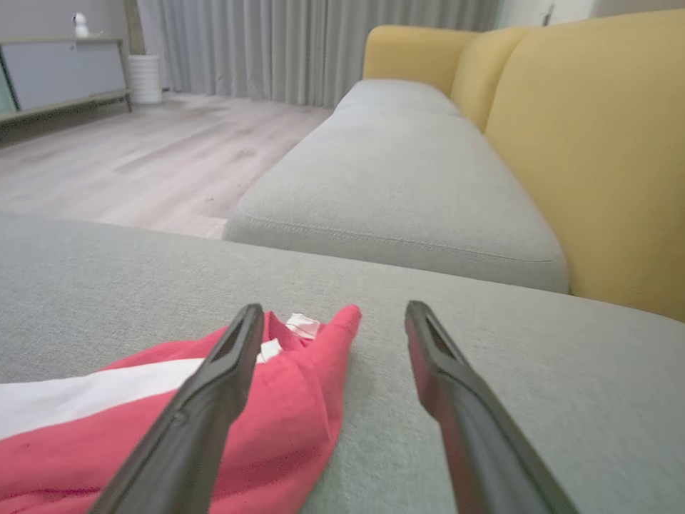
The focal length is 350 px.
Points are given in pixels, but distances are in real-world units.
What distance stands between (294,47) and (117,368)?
370.0 centimetres

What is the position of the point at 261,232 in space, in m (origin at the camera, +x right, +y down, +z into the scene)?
(-0.127, -0.038, 0.552)

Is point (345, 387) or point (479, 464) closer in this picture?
point (479, 464)

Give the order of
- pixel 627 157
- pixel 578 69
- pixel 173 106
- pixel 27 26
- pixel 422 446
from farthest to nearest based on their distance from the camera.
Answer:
1. pixel 173 106
2. pixel 27 26
3. pixel 578 69
4. pixel 627 157
5. pixel 422 446

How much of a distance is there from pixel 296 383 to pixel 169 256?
0.26m

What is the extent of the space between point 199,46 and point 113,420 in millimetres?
4066

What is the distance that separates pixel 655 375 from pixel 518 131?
0.88 meters

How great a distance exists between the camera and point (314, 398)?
6.69 inches

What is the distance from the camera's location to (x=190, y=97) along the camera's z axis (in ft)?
11.33

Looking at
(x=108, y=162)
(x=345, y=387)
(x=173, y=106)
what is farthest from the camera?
(x=173, y=106)

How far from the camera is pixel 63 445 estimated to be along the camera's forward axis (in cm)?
13.4

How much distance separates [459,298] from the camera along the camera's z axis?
344 millimetres

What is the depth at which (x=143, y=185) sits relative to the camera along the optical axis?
149.0cm

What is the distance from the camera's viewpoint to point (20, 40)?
177.2cm

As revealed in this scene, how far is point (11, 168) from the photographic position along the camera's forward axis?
1565 mm

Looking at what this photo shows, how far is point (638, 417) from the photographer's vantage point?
0.775ft

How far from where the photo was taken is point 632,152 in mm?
512

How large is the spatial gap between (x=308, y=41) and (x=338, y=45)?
10.81 inches

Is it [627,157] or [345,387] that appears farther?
[627,157]

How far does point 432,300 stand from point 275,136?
2.27 m

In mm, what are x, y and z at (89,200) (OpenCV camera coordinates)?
(-985, -222, 1336)

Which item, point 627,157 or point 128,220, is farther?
point 128,220

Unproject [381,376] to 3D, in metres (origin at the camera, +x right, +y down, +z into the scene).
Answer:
(0.027, 0.083, 0.238)
